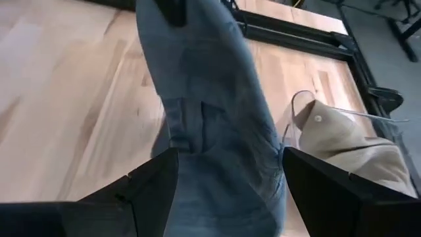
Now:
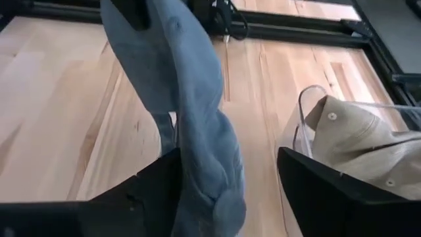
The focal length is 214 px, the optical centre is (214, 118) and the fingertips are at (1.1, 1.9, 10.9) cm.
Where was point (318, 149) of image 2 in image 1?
[304, 145]
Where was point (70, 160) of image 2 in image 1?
[70, 138]
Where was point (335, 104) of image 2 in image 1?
[321, 108]
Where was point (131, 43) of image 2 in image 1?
[161, 36]
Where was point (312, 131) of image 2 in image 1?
[299, 130]
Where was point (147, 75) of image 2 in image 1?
[169, 66]
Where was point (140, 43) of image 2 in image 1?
[171, 38]
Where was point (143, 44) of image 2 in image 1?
[173, 39]
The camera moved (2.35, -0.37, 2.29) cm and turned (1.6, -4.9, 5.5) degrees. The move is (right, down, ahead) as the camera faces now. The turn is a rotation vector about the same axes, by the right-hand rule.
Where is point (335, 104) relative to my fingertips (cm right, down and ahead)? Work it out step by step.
Same point in image 1: (321, 108)
Lens distortion: small
With the camera's turn undone = (321, 108) rotated by (-1.6, 4.9, -5.5) degrees = (343, 102)
Disparity in x = 343 - 335 = 8 px, too small to triangulate
Depth by eye ≈ 23.3 cm
Right of the camera = (x - centre x) × depth / focal length = (335 - 214) × 23.3 / 214 = 13.2 cm
Down from the camera = (y - centre y) × depth / focal length = (104 - 118) × 23.3 / 214 = -1.5 cm
Offset = (right, down, depth) - fingertips = (13.2, -1.5, 23.3) - (1.1, 1.9, 10.9) = (12.1, -3.4, 12.4) cm
If I closed now, would that point be between the fingertips? no
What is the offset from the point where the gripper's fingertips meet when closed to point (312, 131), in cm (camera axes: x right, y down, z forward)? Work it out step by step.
Same point in image 1: (299, 130)
Lens distortion: small
With the camera's turn undone = (299, 130) rotated by (-1.6, 4.9, -5.5) degrees = (322, 127)
Disparity in x = 322 - 312 = 10 px
Pixels from centre = 322 - 214 = 108 px
Depth = (focal length × move right - pixels from centre × move ahead) / disparity = (214 × 2.35 - 108 × 2.29) / 10 = (502.9 - 247.32) / 10 = 255.58 / 10 = 25.6 cm
Right of the camera = (x - centre x) × depth / focal length = (312 - 214) × 25.6 / 214 = 11.7 cm
Down from the camera = (y - centre y) × depth / focal length = (131 - 118) × 25.6 / 214 = 1.6 cm
Offset = (right, down, depth) - fingertips = (11.7, 1.6, 25.6) - (1.1, 1.9, 10.9) = (10.6, -0.3, 14.7) cm
If I closed now, would that point be between the fingertips? no
